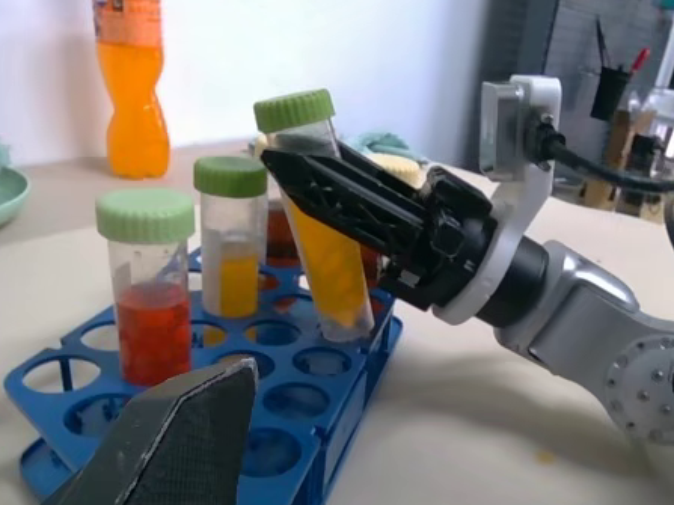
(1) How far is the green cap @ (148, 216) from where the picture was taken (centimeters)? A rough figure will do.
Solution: Approx. 21 centimeters
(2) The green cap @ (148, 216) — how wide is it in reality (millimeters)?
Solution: Approx. 32 millimeters
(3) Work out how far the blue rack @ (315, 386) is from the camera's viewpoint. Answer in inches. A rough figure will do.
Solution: Approx. 10 inches
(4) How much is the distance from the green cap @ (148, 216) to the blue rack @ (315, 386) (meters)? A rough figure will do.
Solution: Approx. 0.09 meters
